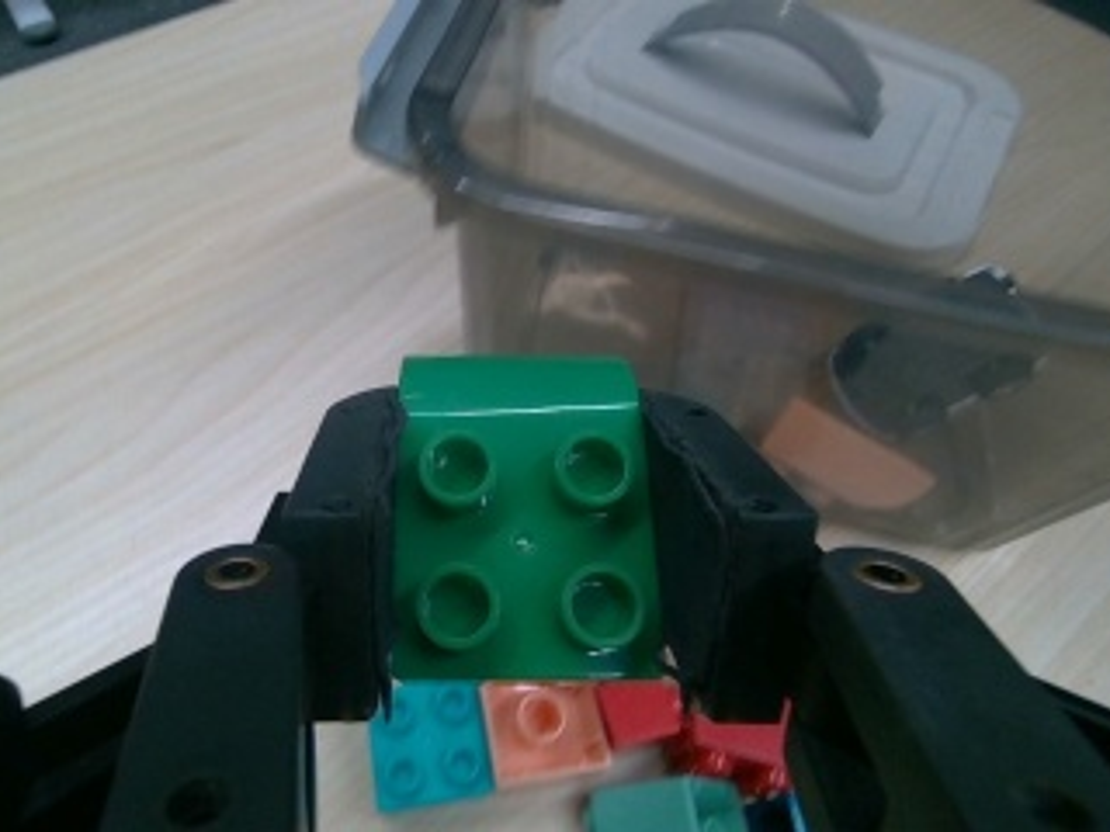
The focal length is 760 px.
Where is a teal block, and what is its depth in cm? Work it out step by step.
Pixel: (431, 750)
Endpoints: (371, 750), (485, 738)
Size in pixels = √((485 − 371)² + (750 − 738)²) = 115 px
True size ≈ 3.1 cm
Distance = focal length × true size / size in pixels = 760 × 3.1 / 115 = 20.5 cm
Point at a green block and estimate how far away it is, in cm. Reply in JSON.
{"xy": [522, 528], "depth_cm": 9.8}
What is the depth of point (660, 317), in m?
0.19
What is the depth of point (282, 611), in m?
0.07
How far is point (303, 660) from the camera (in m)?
0.06
